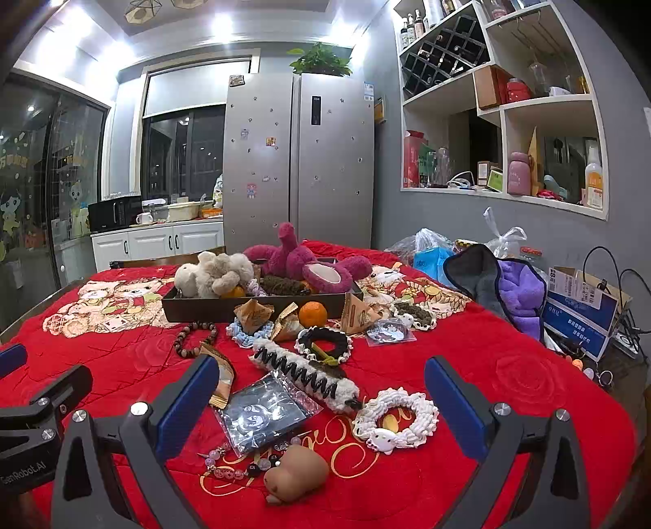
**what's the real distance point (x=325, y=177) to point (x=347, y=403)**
About 135.8 cm

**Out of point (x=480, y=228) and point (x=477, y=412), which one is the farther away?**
Point (x=480, y=228)

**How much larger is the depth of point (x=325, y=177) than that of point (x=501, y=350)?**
About 109.0 cm

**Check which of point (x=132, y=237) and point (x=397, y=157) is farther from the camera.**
Point (x=132, y=237)

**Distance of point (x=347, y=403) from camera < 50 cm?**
Yes

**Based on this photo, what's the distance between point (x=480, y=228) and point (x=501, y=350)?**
About 61.6 cm

